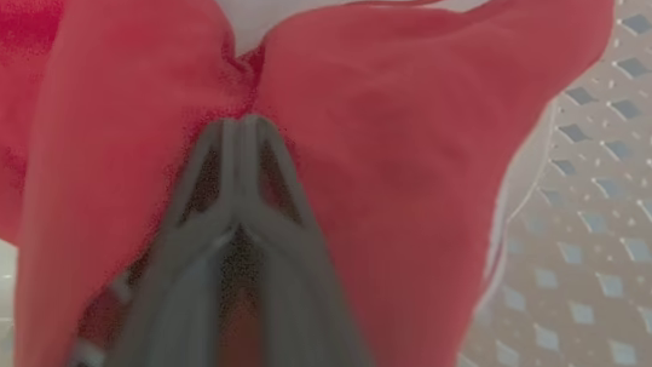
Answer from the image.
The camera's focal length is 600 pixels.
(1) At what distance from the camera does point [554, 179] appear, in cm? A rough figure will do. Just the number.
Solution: 21
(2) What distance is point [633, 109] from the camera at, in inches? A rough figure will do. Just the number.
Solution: 7
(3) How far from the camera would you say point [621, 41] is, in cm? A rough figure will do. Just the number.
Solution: 19
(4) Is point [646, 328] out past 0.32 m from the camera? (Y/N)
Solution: N.
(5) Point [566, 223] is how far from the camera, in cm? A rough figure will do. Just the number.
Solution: 21
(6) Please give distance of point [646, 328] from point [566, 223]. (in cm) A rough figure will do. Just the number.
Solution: 4
